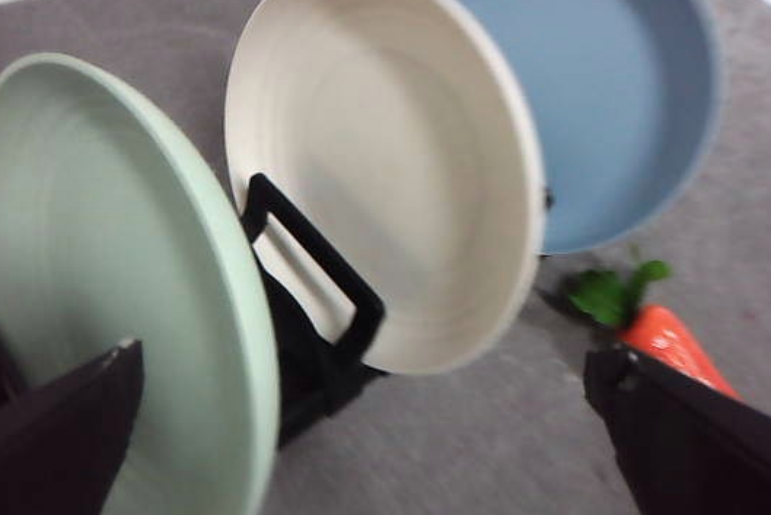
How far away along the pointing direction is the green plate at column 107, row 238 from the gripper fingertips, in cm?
14.2 cm
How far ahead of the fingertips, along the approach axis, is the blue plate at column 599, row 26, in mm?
311 mm
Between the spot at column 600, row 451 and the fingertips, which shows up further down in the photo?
the spot at column 600, row 451
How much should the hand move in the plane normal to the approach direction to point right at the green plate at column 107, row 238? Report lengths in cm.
left by 10.9 cm, down by 3.0 cm
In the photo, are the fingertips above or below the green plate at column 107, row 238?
below
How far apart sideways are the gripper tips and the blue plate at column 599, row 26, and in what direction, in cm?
right by 14.2 cm
